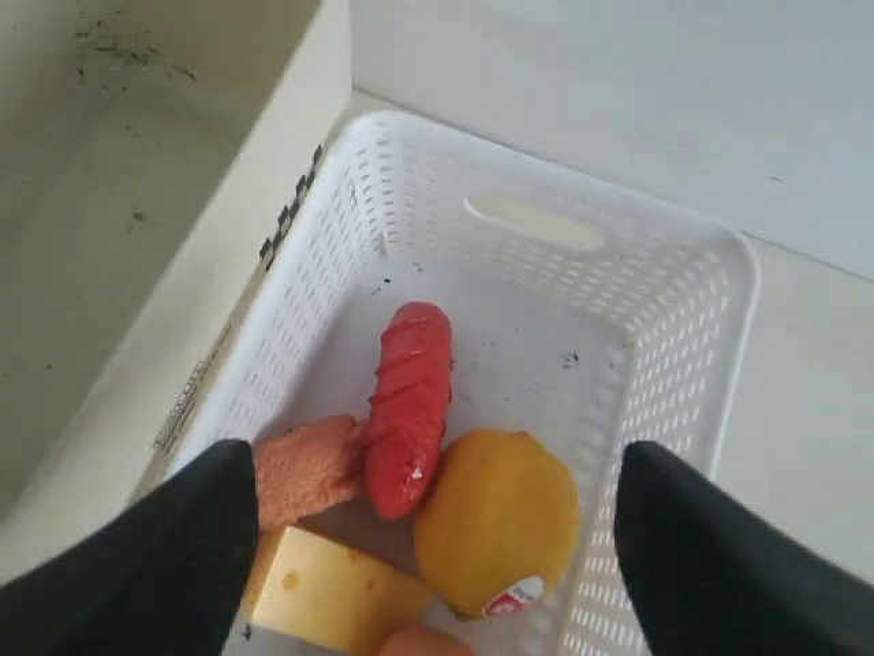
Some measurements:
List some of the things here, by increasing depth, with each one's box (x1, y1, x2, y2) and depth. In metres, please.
- yellow toy cheese: [242, 528, 432, 656]; 0.227 m
- red toy sausage: [362, 302, 452, 519]; 0.235 m
- brown toy chicken leg: [254, 415, 363, 530]; 0.240 m
- white plastic basket: [171, 112, 758, 656]; 0.299 m

